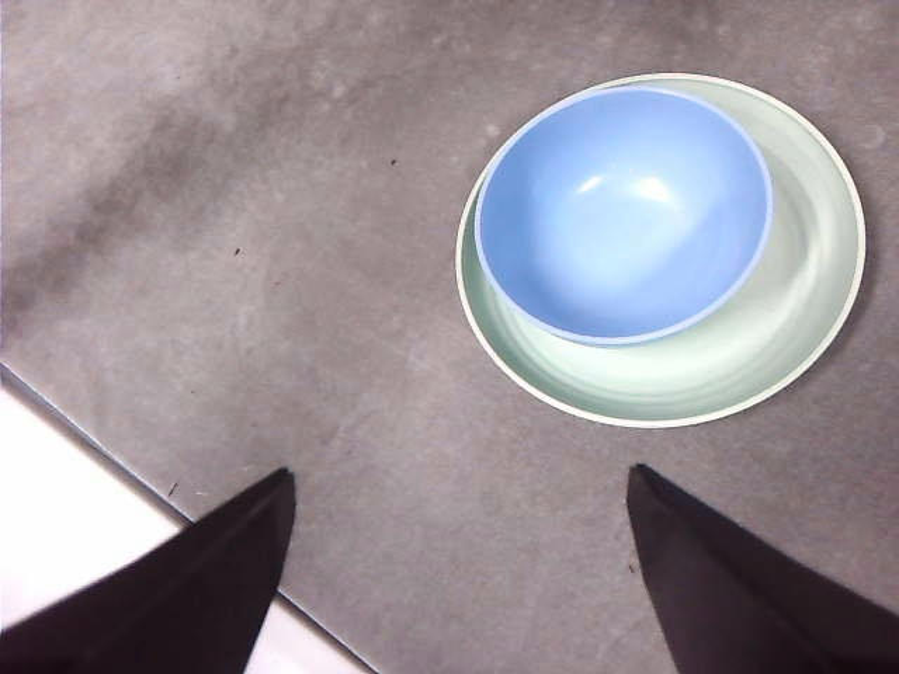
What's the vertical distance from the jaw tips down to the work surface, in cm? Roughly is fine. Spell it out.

Twenty-one centimetres

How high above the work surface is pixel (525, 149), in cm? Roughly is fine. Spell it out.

Four centimetres

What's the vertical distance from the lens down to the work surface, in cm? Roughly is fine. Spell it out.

Thirty-three centimetres

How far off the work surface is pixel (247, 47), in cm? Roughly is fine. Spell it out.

Zero centimetres

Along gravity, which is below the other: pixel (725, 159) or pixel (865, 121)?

Pixel (865, 121)

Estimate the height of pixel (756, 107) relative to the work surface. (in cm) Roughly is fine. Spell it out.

Two centimetres

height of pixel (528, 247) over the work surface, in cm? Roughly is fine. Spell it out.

Two centimetres

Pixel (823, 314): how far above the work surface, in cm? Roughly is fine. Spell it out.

Two centimetres

